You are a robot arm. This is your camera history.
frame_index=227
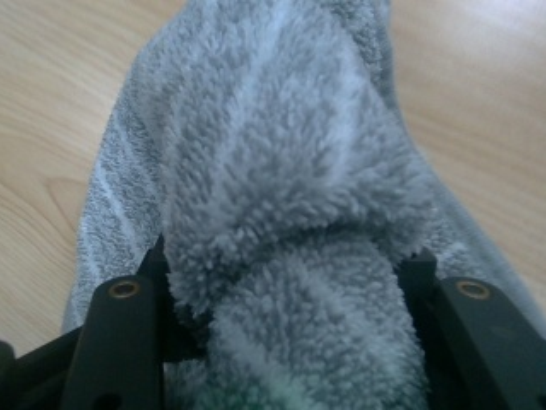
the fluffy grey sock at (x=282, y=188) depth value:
7.1 centimeters
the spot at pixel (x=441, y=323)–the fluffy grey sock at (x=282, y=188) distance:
3.7 centimeters
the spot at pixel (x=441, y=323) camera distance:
6.8 centimeters
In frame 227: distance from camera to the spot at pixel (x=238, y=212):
7.0 centimeters
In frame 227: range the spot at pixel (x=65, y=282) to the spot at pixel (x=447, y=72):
20.6 centimeters
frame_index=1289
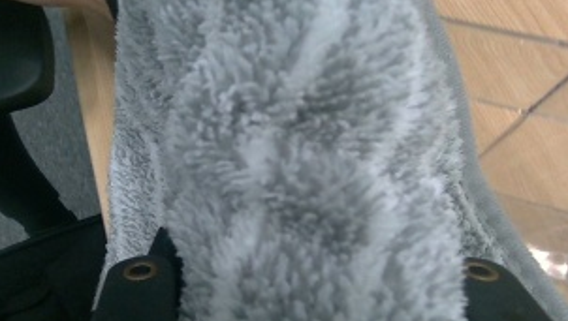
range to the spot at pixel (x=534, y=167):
26.4 centimeters
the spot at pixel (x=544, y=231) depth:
24.9 centimeters
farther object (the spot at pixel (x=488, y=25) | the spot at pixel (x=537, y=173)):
the spot at pixel (x=488, y=25)
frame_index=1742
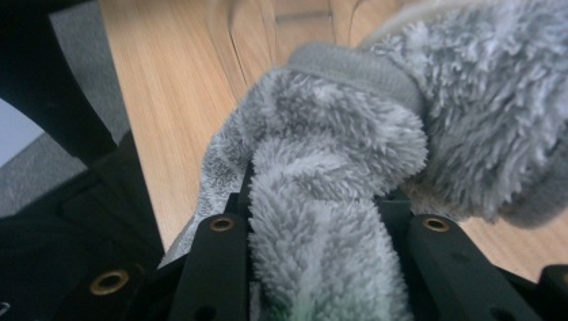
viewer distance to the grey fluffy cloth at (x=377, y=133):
7.3 centimeters
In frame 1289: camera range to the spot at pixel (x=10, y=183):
36.6 centimeters
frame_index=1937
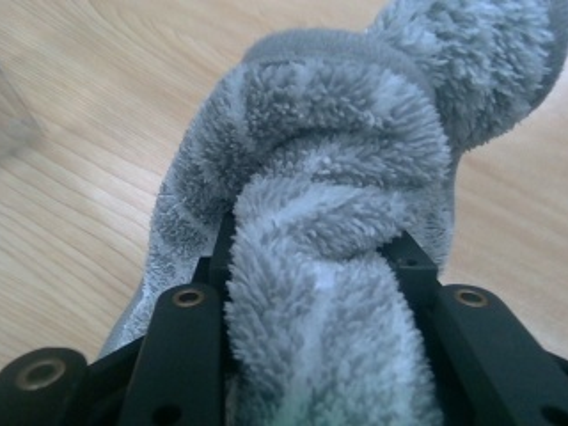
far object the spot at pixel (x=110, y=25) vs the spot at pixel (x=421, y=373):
the spot at pixel (x=110, y=25)
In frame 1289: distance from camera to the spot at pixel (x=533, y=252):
24.4 centimeters
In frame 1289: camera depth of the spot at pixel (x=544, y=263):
24.2 centimeters
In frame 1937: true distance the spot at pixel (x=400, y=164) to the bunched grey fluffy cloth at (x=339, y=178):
1.2 centimeters
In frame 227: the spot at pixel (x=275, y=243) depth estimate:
7.0 centimeters
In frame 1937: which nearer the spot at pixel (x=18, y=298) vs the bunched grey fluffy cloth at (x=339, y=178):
the bunched grey fluffy cloth at (x=339, y=178)
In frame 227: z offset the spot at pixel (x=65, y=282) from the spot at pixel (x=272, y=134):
6.8 centimeters
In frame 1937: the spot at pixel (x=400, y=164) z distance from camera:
7.8 centimeters
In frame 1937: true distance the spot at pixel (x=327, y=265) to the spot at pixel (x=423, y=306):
2.2 centimeters
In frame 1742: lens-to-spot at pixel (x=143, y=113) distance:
22.5 centimeters
